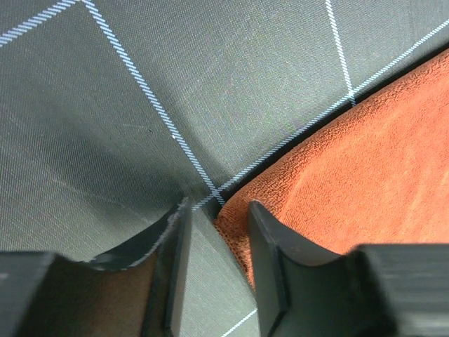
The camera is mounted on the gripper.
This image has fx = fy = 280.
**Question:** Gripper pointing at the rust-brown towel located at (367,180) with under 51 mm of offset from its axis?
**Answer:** no

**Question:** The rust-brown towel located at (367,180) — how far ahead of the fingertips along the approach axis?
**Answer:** 43 mm

